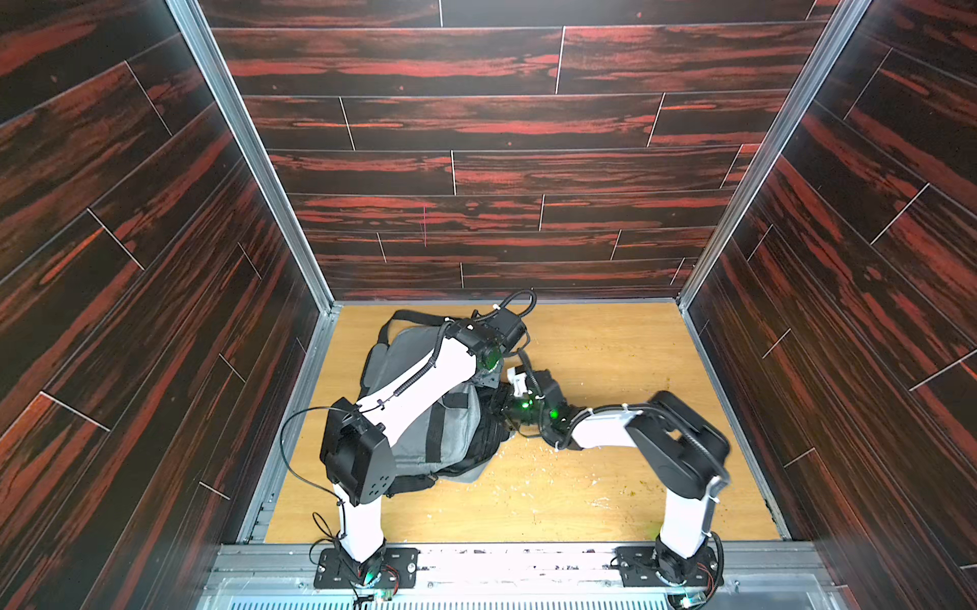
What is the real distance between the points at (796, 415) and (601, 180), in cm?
69.0
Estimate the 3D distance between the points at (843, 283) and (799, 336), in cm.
14.3
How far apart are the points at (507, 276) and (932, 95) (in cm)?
87.2
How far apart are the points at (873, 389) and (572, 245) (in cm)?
69.7
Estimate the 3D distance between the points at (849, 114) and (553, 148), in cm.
54.3
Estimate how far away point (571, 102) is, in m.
0.786
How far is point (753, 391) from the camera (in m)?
0.940
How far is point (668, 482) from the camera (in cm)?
52.0
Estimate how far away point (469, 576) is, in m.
0.751
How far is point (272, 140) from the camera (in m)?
0.853
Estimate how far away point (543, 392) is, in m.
0.725
